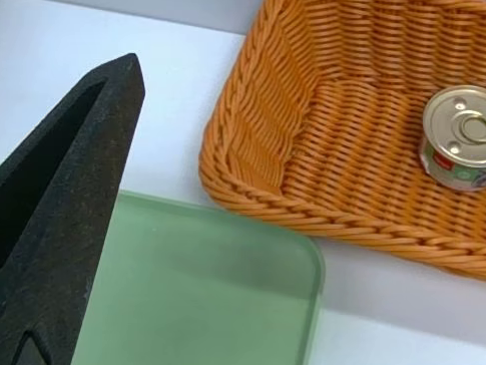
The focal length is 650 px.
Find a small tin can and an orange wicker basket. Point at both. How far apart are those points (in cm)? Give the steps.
Small tin can: pixel (471, 119), depth ≈ 44.1 cm
Orange wicker basket: pixel (364, 41), depth ≈ 48.3 cm
Difference across the image ≈ 9.1 cm
Depth difference = 48.3 - 44.1 = 4.2 cm
Distance = √(difference across the image² + depth difference²) = √(9.1² + 4.2²) = 10.0 cm
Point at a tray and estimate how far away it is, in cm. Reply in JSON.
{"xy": [190, 355], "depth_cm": 37.9}
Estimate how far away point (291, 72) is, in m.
0.462
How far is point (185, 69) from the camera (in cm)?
51.8
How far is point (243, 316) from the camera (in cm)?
39.5
